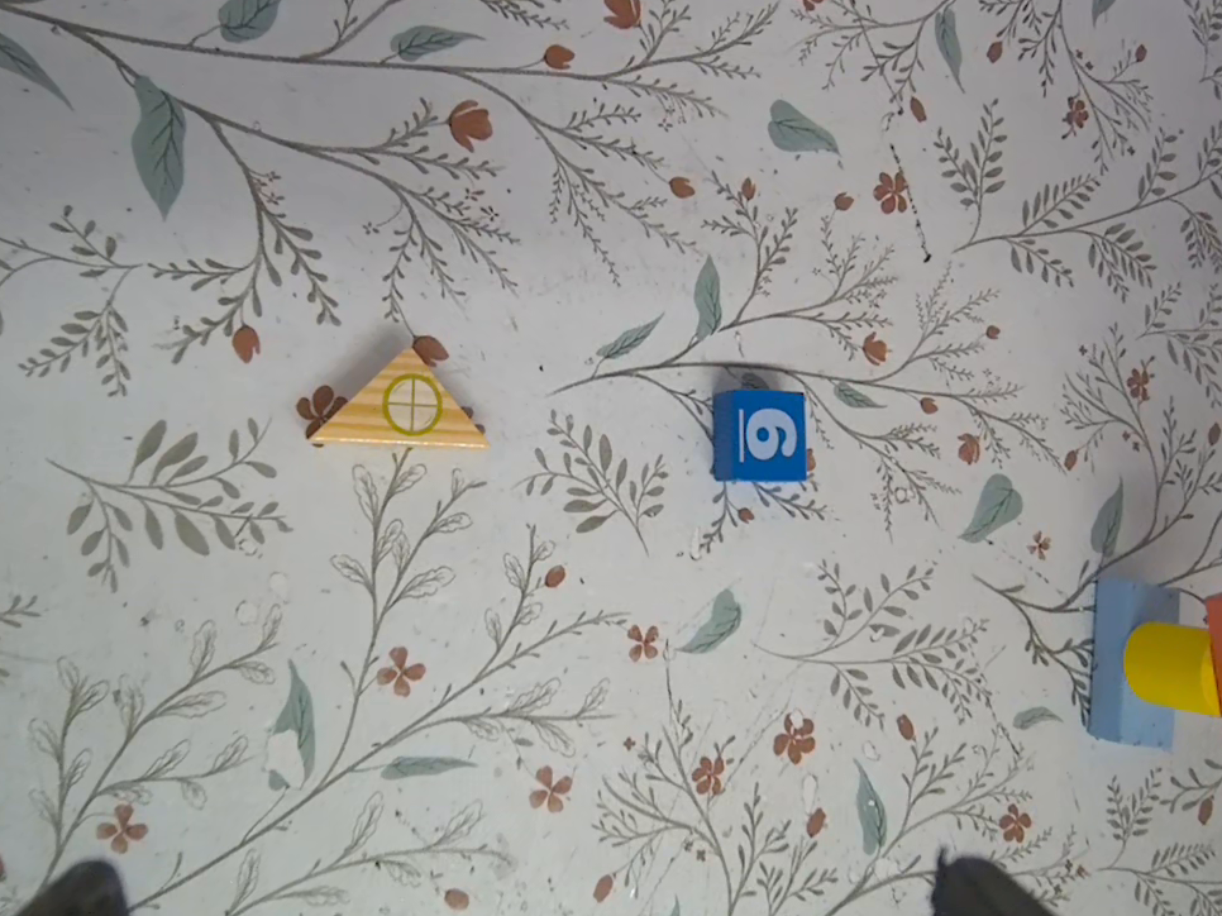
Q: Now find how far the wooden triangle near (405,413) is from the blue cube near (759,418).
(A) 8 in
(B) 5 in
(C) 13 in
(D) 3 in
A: B
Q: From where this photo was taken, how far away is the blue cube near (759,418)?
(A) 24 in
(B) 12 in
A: B
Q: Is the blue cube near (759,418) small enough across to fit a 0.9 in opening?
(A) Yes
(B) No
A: B
